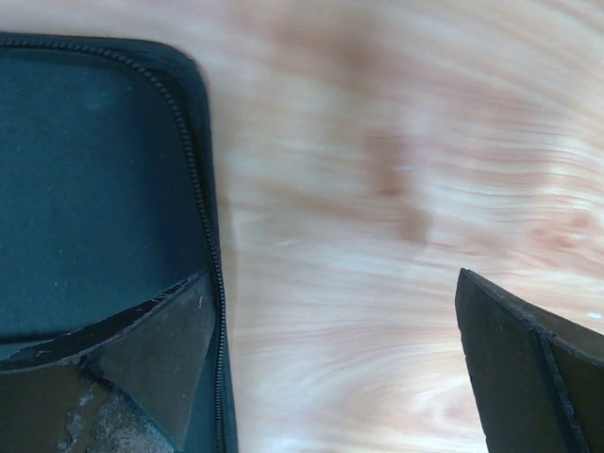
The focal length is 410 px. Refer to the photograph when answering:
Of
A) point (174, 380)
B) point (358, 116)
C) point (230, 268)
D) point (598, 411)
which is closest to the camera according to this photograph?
point (598, 411)

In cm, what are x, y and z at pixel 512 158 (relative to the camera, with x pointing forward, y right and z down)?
(14.9, 8.1, -2.6)

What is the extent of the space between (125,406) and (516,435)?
0.089m

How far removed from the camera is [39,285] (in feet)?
0.507

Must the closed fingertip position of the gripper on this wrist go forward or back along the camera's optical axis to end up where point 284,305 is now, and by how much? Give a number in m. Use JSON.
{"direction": "forward", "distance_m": 0.019}

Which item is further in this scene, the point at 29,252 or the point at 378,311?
the point at 378,311

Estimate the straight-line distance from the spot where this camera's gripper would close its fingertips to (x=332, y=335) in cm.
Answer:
4.1

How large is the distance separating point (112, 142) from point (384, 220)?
0.097 meters

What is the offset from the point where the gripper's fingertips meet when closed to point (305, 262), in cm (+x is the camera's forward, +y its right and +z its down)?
(1.2, -1.1, -0.5)

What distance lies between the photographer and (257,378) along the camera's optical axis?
0.184 m

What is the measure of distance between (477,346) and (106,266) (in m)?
0.130

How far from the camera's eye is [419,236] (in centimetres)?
16.0

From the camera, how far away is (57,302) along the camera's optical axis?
6.23 inches

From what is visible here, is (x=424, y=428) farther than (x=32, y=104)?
Yes

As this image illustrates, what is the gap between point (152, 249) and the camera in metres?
0.153

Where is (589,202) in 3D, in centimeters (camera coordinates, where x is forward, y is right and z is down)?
(16.0, 12.1, -1.0)

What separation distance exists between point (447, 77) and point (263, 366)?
138 millimetres

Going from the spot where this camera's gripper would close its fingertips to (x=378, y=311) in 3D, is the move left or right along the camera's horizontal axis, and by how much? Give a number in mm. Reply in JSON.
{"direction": "right", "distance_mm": 21}

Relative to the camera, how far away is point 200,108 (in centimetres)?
13.3

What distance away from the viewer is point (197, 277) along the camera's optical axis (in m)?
0.131

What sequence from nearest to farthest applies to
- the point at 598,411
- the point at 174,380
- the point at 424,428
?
the point at 598,411 → the point at 174,380 → the point at 424,428

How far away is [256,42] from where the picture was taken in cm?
12.6

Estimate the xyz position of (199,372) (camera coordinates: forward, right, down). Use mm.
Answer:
(130, -32, 46)

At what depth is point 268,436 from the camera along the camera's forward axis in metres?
0.200

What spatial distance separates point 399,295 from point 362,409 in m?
0.068

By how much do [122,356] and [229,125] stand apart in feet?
0.260
